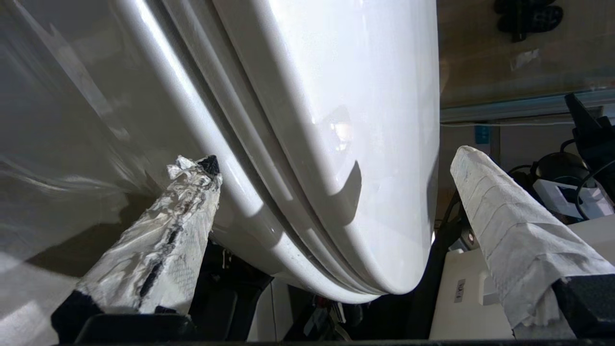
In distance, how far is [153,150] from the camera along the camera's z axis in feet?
0.496

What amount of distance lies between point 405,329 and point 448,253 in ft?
0.490

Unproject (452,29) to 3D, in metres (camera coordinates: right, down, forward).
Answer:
(0.661, -0.690, 1.424)

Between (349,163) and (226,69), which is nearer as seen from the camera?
(226,69)

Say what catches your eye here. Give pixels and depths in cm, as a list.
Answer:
- toilet bowl (119,110): 13.5 cm

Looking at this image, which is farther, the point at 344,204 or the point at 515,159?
the point at 515,159

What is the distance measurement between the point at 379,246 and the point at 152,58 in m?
0.169

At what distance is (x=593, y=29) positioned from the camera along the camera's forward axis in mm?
1198

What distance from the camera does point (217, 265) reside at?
0.463 metres

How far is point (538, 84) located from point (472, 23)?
1.475ft

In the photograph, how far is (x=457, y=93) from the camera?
4.001 ft

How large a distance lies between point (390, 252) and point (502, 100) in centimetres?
115.3

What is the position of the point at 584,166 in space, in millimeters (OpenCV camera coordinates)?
(518, -24, 583)

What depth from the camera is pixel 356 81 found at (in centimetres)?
16.9

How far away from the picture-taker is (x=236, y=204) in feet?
0.519

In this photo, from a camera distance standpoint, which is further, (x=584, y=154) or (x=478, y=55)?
(x=478, y=55)

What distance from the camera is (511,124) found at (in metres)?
1.096

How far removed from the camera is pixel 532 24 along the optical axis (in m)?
1.276
